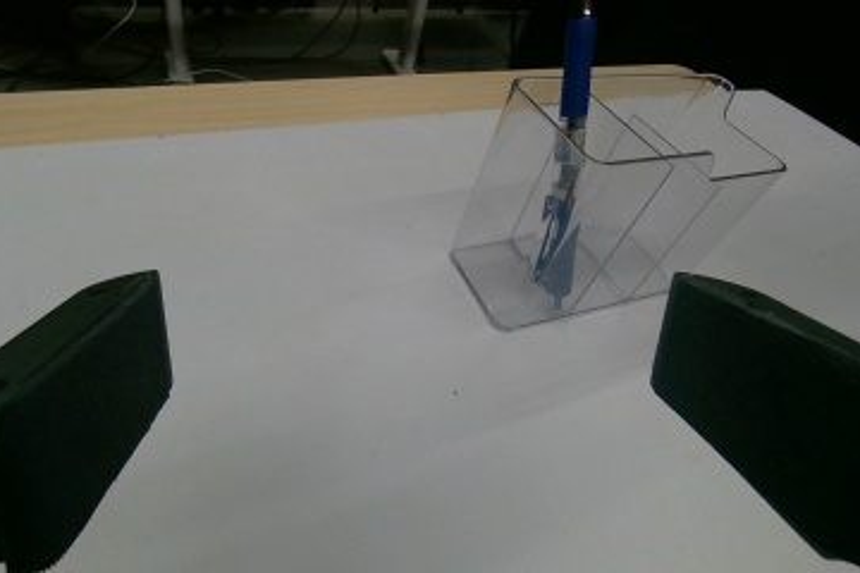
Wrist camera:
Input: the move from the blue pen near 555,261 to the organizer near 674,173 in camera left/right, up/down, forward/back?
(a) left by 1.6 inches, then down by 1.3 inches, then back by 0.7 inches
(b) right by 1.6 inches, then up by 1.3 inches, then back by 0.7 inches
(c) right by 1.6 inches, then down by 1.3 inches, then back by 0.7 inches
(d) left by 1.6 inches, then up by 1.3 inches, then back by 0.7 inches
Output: b
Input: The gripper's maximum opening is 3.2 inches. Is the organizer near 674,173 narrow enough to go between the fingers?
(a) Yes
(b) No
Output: b
